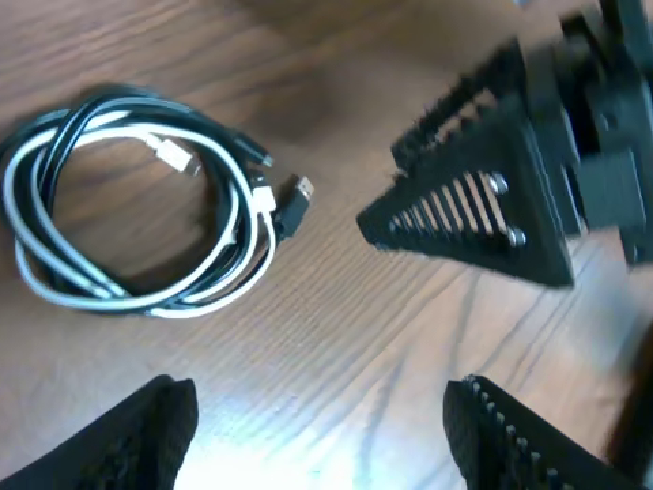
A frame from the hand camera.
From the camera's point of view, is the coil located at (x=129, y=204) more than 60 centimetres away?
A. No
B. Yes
A

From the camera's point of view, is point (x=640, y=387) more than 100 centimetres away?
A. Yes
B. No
B

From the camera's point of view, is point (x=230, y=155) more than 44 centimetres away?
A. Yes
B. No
B

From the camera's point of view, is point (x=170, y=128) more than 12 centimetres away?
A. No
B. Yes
B

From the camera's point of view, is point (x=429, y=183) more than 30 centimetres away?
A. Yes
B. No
B

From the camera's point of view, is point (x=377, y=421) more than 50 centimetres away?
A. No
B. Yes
A

